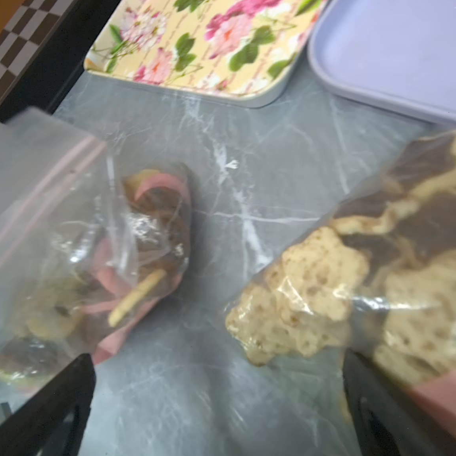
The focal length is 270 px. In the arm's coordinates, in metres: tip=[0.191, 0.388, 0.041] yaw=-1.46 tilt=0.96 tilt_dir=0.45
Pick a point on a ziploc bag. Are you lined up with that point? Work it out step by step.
Ziploc bag: at (448, 275)
Going straight down, the gripper lands at: (250, 363)
Gap right in the image ≈ 0.070 m
Gap up in the image ≈ 0.023 m
Image right, in the arm's axes = (cos(yaw), sin(yaw)) = (cos(-1.46), sin(-1.46)) = (0.111, -0.994)
Image up, in the arm's axes = (-sin(yaw), cos(yaw)) = (0.994, 0.111)
Move = gap right · image right + gap up · image up = 0.070 · (0.111, -0.994) + 0.023 · (0.994, 0.111) = (0.031, -0.067) m
Target = tip + move = (0.191, 0.388) + (0.031, -0.067) = (0.222, 0.321) m
Distance to move = √(0.031² + (-0.067)²) = 0.074 m
Lined up (within 0.02 m)? 0.074 ≥ 0.02, so no
